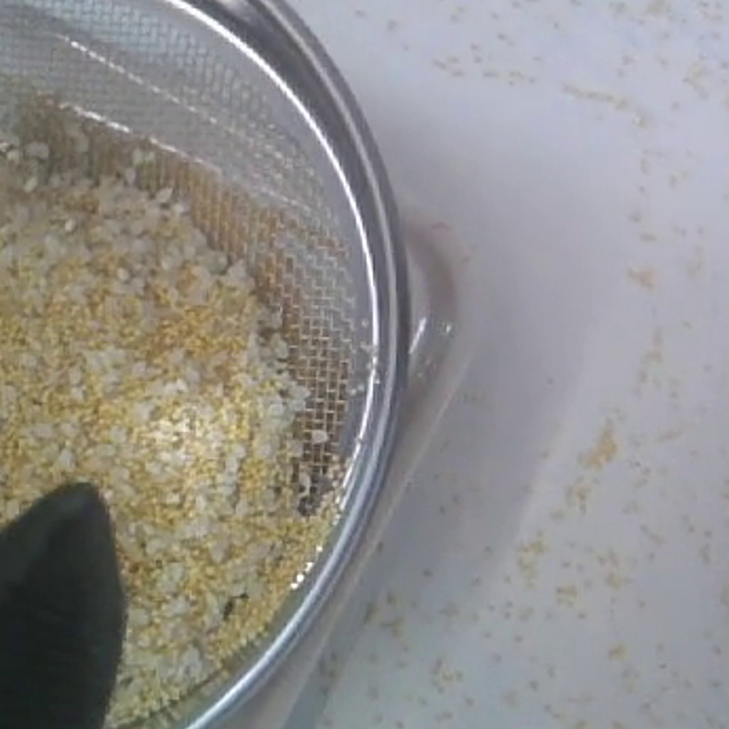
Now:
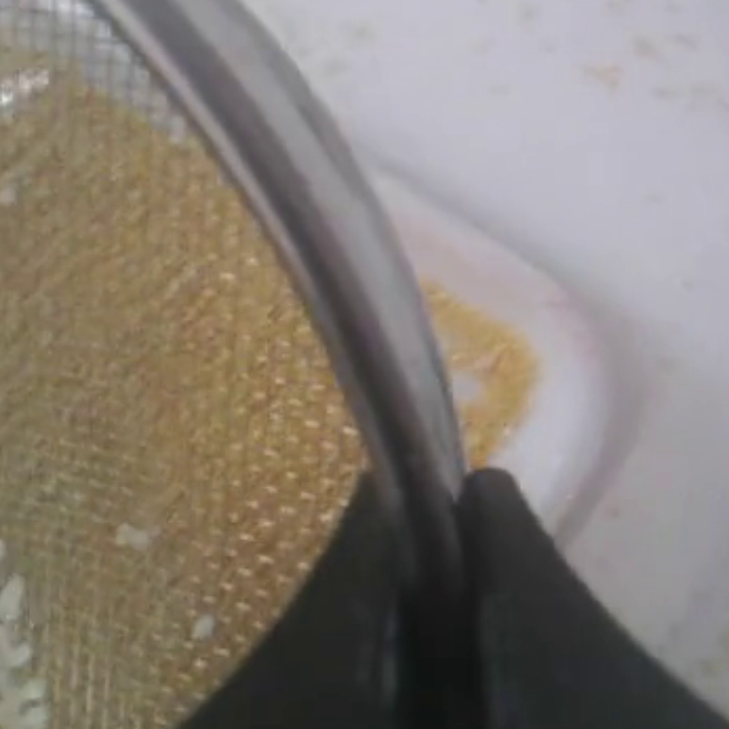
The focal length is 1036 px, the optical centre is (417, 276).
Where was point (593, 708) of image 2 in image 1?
on the gripper
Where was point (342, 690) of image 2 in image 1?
on the gripper
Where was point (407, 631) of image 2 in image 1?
on the gripper
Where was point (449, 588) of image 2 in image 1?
on the gripper
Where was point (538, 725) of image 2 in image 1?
on the gripper
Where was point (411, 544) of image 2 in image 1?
on the gripper
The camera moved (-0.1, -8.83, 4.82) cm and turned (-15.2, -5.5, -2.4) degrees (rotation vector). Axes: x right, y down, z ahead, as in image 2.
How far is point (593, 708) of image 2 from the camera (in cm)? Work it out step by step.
In image 1: it moves with the camera, so can't triangulate
Depth by eye ≈ 7.1 cm
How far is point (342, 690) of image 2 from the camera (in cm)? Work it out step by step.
In image 1: it moves with the camera, so can't triangulate
Depth by eye ≈ 7.5 cm
